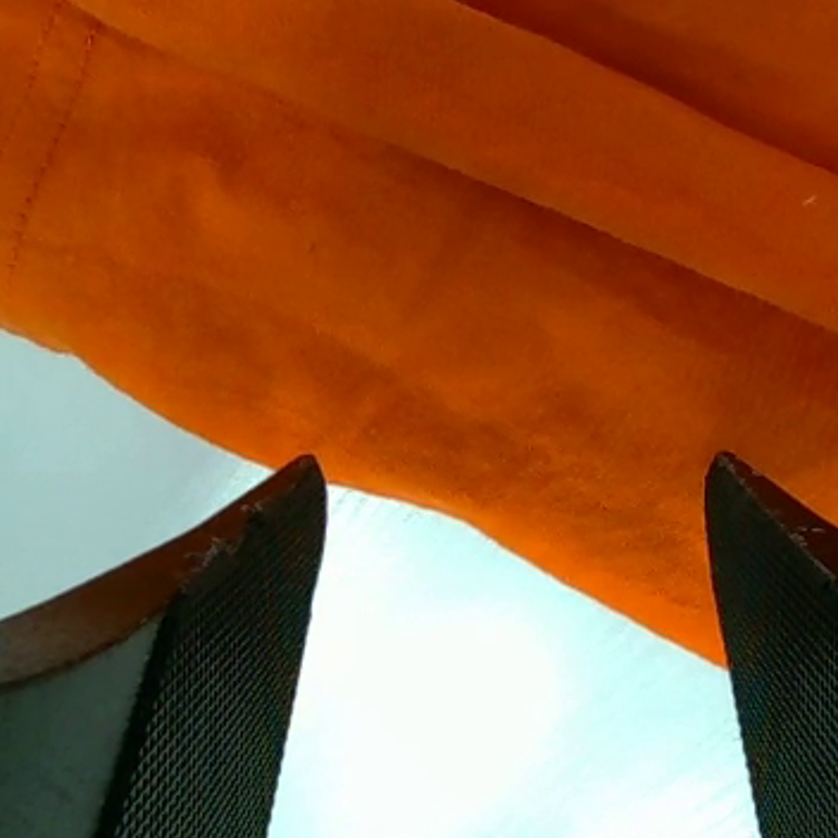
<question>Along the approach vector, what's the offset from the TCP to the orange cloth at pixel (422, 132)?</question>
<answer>25 mm</answer>
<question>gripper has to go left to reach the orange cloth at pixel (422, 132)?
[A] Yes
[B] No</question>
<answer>A</answer>
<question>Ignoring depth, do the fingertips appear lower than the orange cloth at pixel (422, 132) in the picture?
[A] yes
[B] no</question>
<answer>A</answer>
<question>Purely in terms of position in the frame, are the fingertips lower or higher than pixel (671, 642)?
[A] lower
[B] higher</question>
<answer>B</answer>
